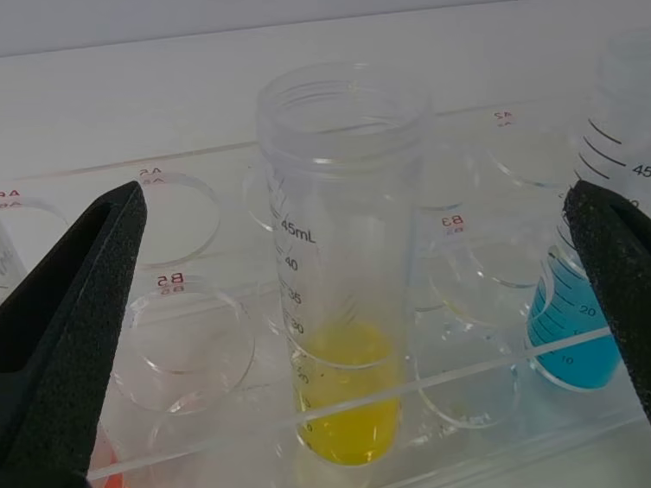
the spot at pixel (470, 89) minus the spot at pixel (7, 335) depth ... 30.3 cm
the spot at pixel (62, 93) → the spot at pixel (470, 89) length ... 27.9 cm
the spot at pixel (122, 79) depth ... 37.9 cm
range offset the spot at pixel (32, 116) behind the spot at pixel (628, 302) ... 25.3 cm
viewer distance to the spot at pixel (62, 93) ... 36.8 cm
the spot at pixel (73, 17) camera range ... 38.4 cm
